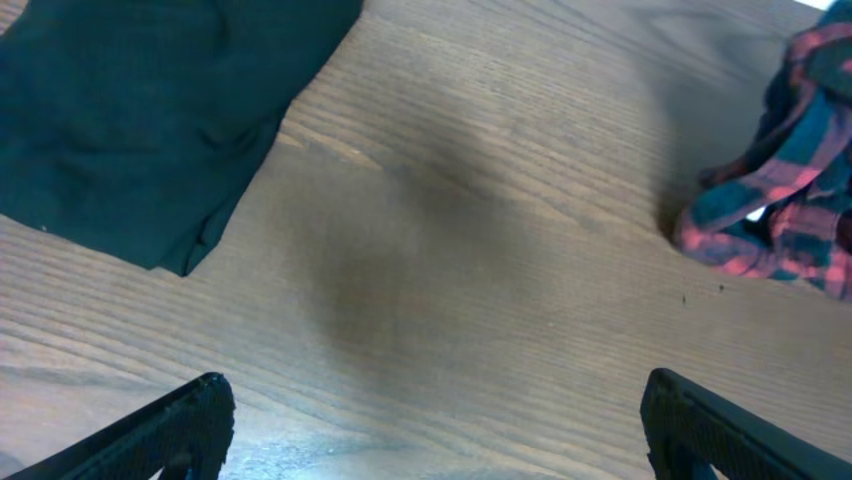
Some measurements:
Q1. how much left or right till im lined up with the black garment at <147, 107>
Don't use digits.
A1. Left: eighteen centimetres

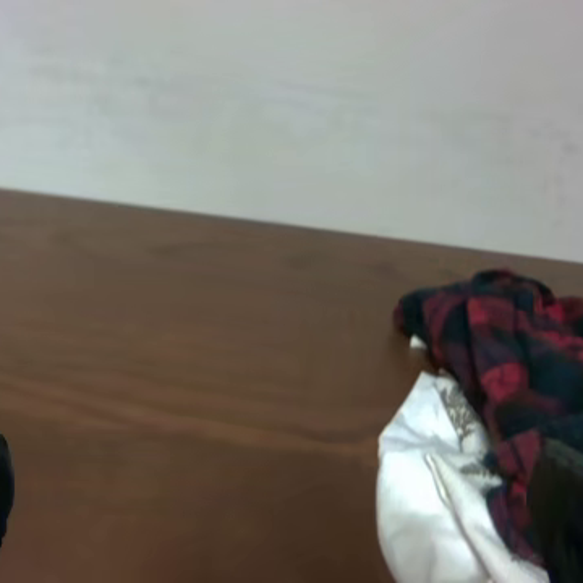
Q2. how much left or right till im lined up with the white garment at <444, 488>
Don't use digits.
A2. Right: nine centimetres

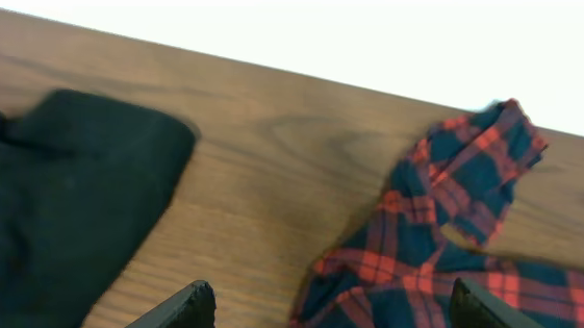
Q3. how much left or right till im lined up with the plaid sleeve at <463, 172>
Don't use digits.
A3. Right: fourteen centimetres

